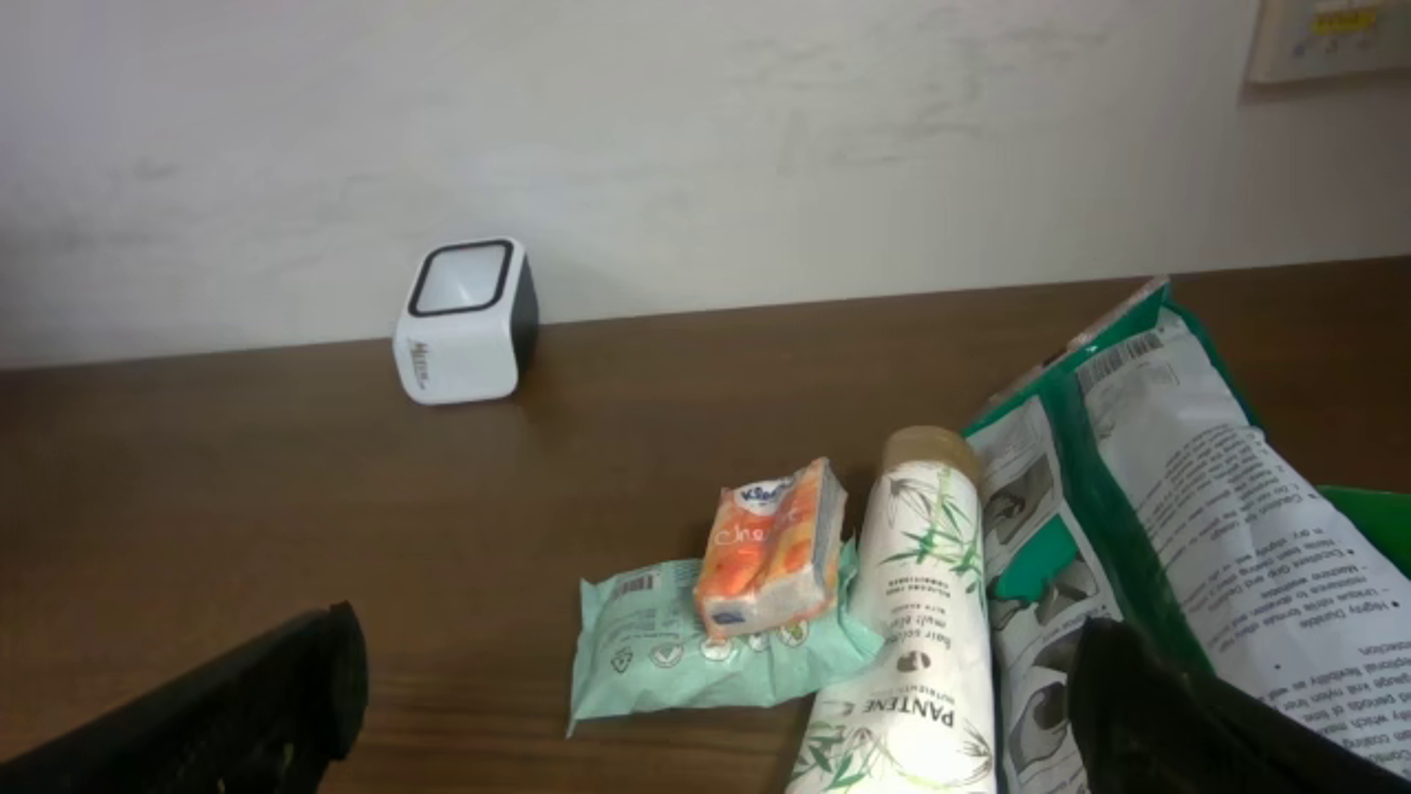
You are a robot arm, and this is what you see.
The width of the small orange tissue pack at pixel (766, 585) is 6 cm.
